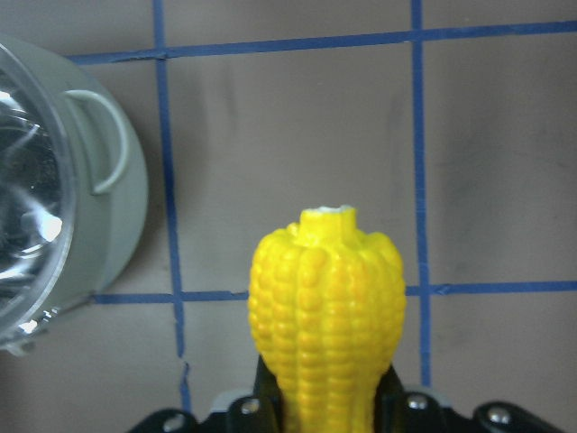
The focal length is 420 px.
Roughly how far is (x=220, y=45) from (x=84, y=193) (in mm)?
199

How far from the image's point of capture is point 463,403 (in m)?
0.413

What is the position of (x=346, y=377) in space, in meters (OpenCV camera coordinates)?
(0.016, 0.045, 0.117)

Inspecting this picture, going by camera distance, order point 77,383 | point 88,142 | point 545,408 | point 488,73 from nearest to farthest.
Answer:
point 88,142
point 488,73
point 545,408
point 77,383

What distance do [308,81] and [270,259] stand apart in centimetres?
30.7

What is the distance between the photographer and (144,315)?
42.8cm

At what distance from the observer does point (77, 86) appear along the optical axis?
12.34 inches

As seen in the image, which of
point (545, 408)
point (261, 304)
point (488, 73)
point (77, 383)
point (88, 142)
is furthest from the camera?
point (77, 383)

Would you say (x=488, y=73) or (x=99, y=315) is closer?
(x=488, y=73)

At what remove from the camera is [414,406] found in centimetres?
11.1

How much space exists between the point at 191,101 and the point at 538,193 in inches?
13.35

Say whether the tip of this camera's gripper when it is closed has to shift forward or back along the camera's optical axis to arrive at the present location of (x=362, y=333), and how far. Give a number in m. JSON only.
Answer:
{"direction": "back", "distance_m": 0.046}

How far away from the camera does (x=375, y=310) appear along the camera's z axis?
11.5 centimetres

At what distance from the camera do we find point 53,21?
1.331 feet

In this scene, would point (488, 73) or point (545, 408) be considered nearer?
point (488, 73)

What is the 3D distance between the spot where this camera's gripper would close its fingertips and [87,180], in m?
0.215

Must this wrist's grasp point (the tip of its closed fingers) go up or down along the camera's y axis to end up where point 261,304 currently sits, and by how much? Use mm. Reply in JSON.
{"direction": "up", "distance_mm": 32}

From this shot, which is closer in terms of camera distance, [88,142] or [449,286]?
[88,142]

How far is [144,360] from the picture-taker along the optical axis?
433 millimetres

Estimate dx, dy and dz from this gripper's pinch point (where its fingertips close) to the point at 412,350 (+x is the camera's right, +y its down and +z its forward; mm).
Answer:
(109, 73, 251)

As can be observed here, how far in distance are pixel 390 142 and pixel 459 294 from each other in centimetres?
16.0

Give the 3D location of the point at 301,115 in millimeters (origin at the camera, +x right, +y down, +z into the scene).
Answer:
(11, -98, 398)

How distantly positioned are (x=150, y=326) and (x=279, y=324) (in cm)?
35.1

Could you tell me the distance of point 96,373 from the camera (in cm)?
43.8

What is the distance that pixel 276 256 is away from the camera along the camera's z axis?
0.122 meters

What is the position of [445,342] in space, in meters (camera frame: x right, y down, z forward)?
(0.153, 0.122, 0.409)

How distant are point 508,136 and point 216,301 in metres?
0.320
